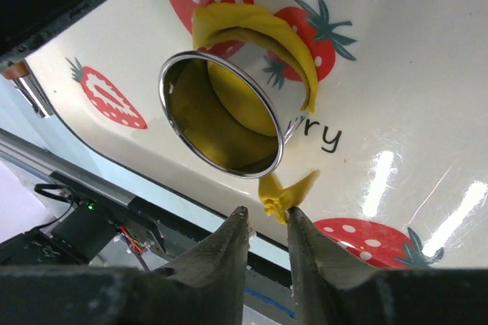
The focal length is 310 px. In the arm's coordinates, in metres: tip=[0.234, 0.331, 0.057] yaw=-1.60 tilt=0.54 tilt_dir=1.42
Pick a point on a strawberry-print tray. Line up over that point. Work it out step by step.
Strawberry-print tray: pixel (435, 138)
Spot straight below the gripper: (276, 201)
Gap right in the picture ≈ 0.054 m
Gap up in the picture ≈ 0.040 m
Picture right, in the arm's axes = (cos(yaw), sin(yaw)) = (cos(-1.60), sin(-1.60)) = (-0.029, -1.000)
Picture up, in the arm's axes = (-sin(yaw), cos(yaw)) = (1.000, -0.029)
Move = gap right · picture right + gap up · picture up = 0.054 · (-0.029, -1.000) + 0.040 · (1.000, -0.029) = (0.038, -0.055) m
Target = tip + move = (0.234, 0.331) + (0.038, -0.055) = (0.272, 0.276) m
Distance to move = √(0.038² + (-0.055)²) = 0.067 m
Lined up already (within 0.02 m)? 0.067 ≥ 0.02, so no
